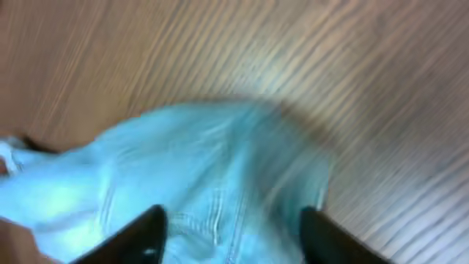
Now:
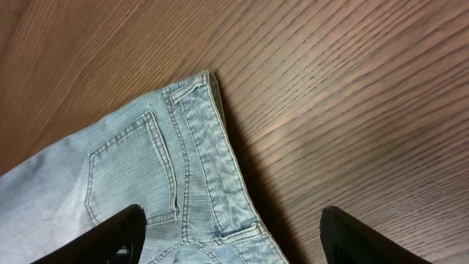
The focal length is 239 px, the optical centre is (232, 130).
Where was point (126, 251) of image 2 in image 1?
on the gripper
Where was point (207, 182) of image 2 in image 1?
hidden
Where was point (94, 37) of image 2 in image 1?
[34, 124]
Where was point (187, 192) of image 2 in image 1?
hidden
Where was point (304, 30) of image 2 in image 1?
[198, 78]
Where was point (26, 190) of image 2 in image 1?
out of view
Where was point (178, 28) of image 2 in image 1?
[101, 100]
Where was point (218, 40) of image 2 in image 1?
[136, 102]
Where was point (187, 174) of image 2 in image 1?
hidden
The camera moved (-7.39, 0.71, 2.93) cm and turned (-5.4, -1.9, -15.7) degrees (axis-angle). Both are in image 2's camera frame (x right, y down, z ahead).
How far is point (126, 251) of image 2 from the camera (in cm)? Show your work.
Same point in image 1: it moves with the camera, so can't triangulate
Estimated depth: about 8.2 cm
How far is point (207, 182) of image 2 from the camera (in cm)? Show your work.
Same point in image 1: hidden, so can't triangulate
Estimated depth: about 27.7 cm
